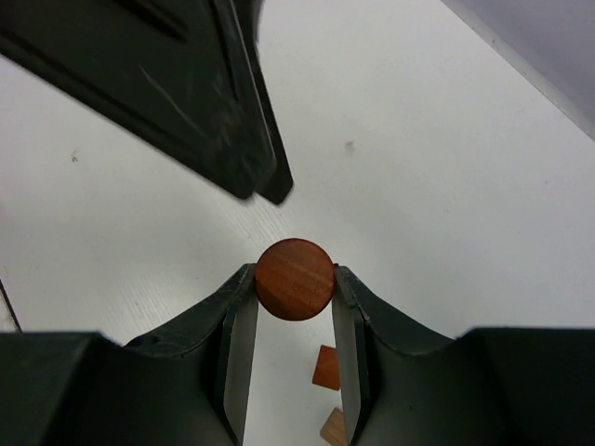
**Would you say the surface at (418, 83) is behind the surface at (225, 264), depth-wise, from the camera's view?**
yes

**Would you say the surface at (500, 90) is behind the surface at (316, 371), depth-wise, from the camera's view?**
yes

**Would you say the surface at (563, 430) is behind the surface at (110, 152), depth-wise, from the camera's view?**
no

**What's the range from the camera to the surface at (244, 229)? Answer in a sentence.**
It's 17.0 in away.

**The surface at (500, 90) and the surface at (316, 371): distance? Answer in a sentence.**
That's roughly 16.8 in.

**Using depth, how far is the surface at (225, 264) from the surface at (418, 83)? Tell me briefly.**
Estimated: 13.7 in.

